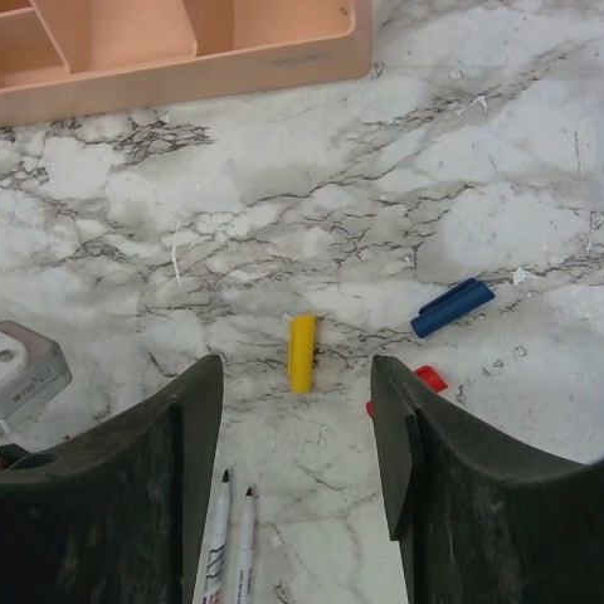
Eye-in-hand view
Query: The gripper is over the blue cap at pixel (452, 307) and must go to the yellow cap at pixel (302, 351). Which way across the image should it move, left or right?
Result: left
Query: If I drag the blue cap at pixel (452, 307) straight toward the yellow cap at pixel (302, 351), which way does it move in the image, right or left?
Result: left
